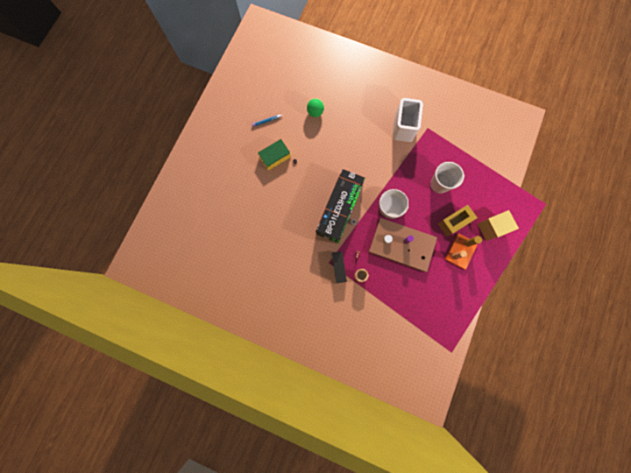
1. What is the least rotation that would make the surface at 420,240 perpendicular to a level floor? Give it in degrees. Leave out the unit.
90
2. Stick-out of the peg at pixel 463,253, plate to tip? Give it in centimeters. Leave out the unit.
6
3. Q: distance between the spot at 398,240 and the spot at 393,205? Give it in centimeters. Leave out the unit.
11
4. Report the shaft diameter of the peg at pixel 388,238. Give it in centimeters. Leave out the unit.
2
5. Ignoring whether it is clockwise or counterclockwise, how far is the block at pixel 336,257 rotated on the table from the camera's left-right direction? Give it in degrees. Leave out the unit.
82
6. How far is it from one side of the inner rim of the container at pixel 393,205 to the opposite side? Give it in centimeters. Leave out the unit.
8
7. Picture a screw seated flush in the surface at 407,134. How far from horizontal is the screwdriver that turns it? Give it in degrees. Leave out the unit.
0
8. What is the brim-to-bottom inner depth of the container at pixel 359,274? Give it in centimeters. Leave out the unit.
4
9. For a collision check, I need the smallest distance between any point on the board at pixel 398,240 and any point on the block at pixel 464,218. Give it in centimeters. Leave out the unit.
3
